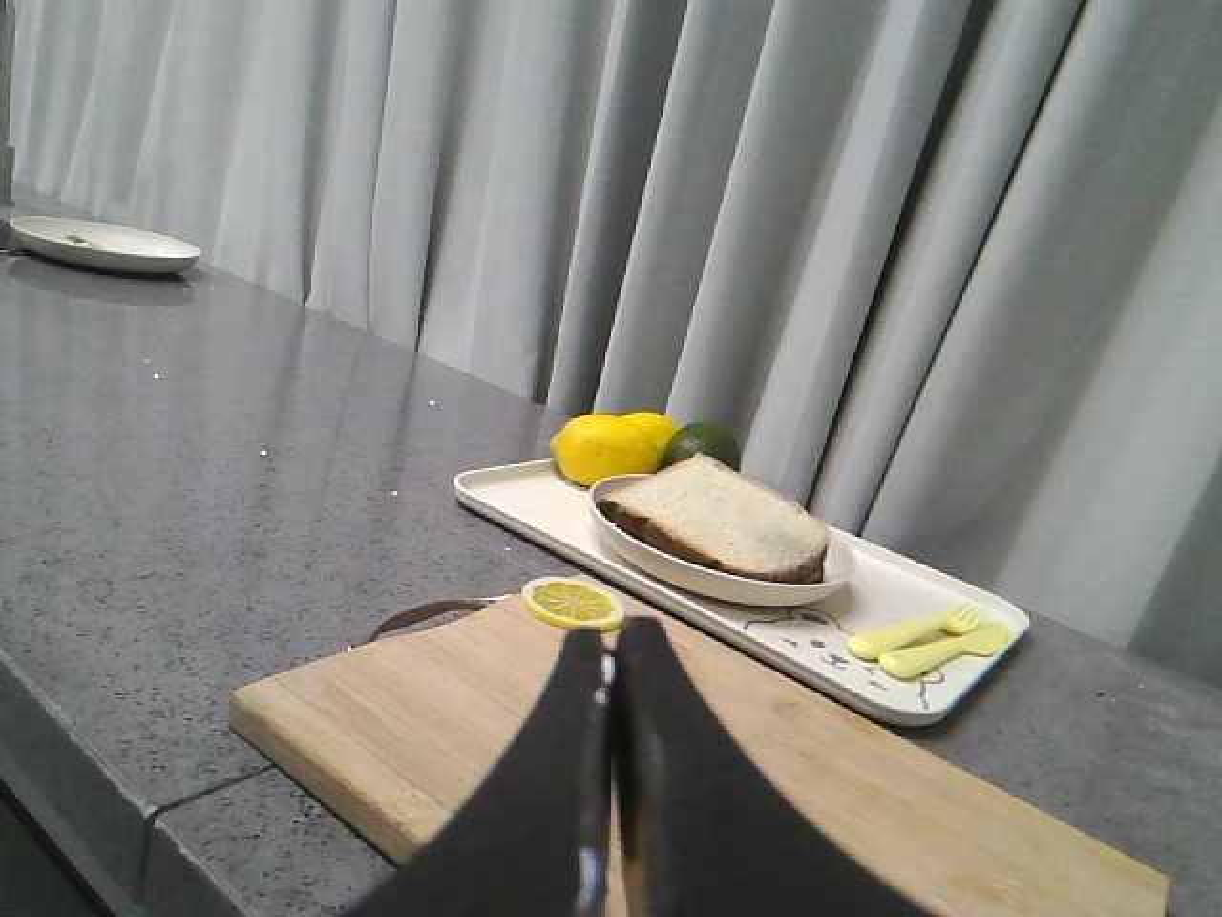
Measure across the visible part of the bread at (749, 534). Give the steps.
True size ~ 14.0 cm
Edge pixels: (640, 482), (822, 570)
Size in the image = sqrt((822 - 640)**2 + (570 - 482)**2) = 202 px
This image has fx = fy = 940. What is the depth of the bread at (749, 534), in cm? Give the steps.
Depth = focal length * true size / size in the image = 940 * 14.0 / 202 = 65.1 cm
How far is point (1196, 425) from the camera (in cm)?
69.6
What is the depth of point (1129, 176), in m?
0.735
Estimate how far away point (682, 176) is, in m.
0.947
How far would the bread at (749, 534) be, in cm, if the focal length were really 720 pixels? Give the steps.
Depth = focal length * true size / size in the image = 720 * 14.0 / 202 = 49.9 cm
